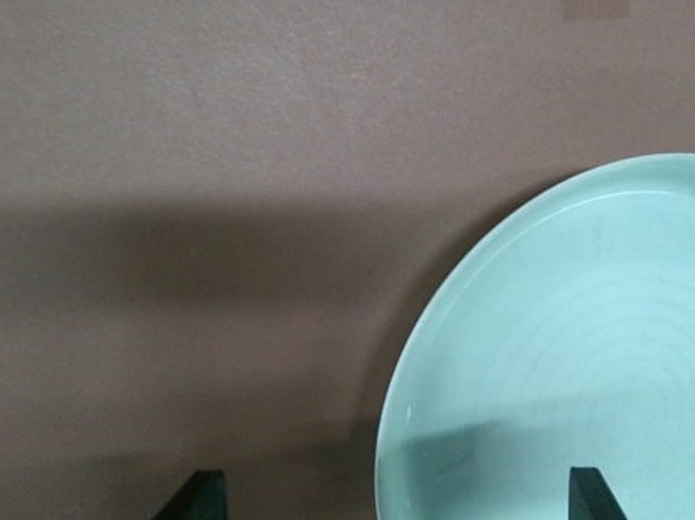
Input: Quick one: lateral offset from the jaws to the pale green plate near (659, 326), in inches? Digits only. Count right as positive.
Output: +3.4
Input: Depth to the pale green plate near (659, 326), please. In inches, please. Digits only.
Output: 7.9
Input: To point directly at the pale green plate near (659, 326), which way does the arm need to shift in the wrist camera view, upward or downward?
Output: up
